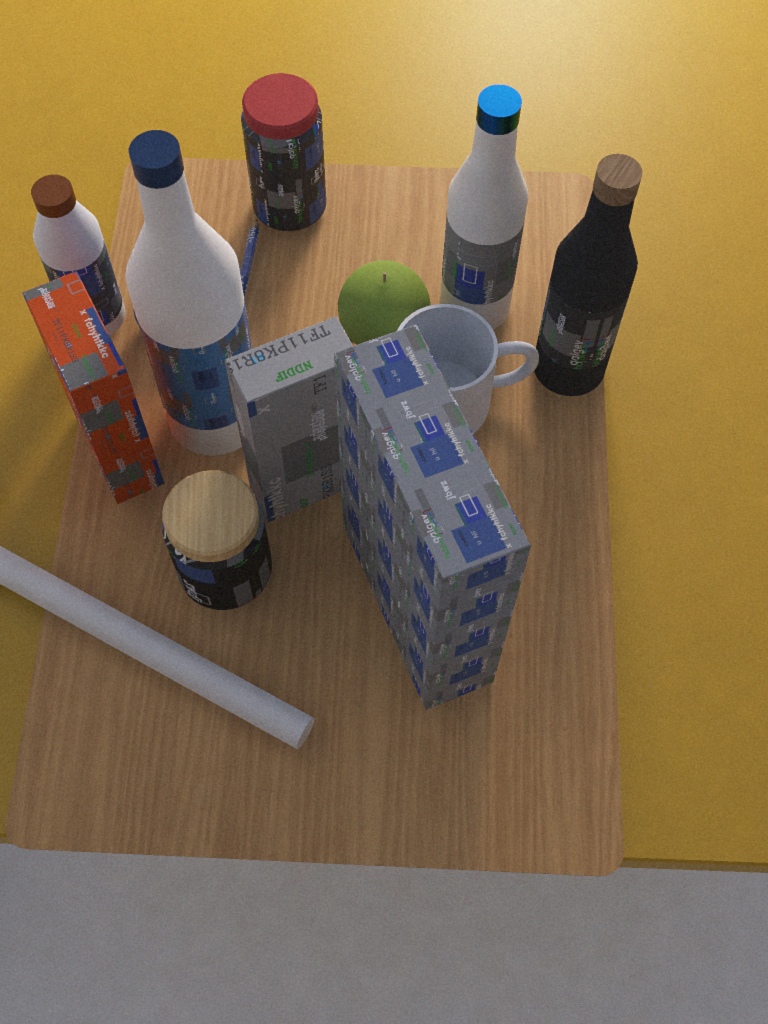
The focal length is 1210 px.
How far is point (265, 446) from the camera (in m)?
0.833
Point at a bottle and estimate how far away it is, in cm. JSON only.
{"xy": [590, 284], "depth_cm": 85.9}
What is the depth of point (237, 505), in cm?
82.9
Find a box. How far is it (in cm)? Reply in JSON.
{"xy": [290, 417], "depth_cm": 81.6}
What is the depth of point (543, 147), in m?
1.108
